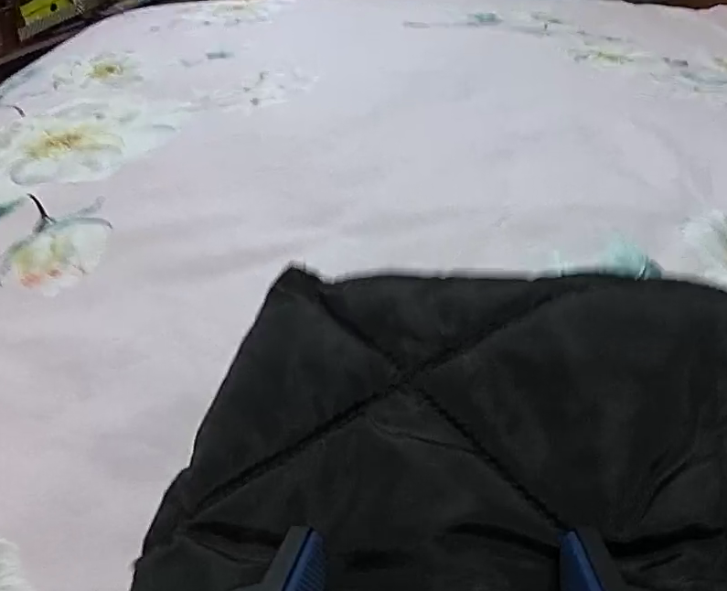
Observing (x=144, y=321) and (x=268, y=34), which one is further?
(x=268, y=34)

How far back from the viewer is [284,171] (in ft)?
1.203

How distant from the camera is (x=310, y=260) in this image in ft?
0.966

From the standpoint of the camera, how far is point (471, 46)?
59.9 cm

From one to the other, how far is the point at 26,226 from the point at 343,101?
0.877ft

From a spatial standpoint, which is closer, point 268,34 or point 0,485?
point 0,485

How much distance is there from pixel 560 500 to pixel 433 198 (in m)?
0.247

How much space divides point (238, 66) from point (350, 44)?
136mm

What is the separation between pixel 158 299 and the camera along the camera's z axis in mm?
272

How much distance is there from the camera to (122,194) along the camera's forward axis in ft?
1.154

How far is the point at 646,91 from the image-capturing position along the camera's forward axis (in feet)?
1.677

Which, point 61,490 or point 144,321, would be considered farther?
point 144,321

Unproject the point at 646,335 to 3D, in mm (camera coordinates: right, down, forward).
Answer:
(78, 9, 142)

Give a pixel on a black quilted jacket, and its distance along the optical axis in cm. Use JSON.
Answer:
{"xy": [628, 459], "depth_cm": 12.1}

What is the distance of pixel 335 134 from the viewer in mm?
410

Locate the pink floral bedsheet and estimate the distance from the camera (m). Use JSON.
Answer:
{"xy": [353, 150], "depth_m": 0.386}

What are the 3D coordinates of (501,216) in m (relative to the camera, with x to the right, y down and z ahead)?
(0.081, -0.049, 0.327)

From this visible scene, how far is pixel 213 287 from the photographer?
278mm

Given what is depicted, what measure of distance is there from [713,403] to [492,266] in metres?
0.174
